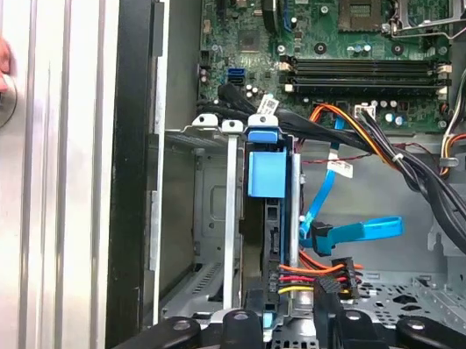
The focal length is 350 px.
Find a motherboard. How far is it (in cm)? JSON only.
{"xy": [297, 15], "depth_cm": 34.6}
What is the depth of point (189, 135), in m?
0.233
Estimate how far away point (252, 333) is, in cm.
10.0
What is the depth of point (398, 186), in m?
0.353
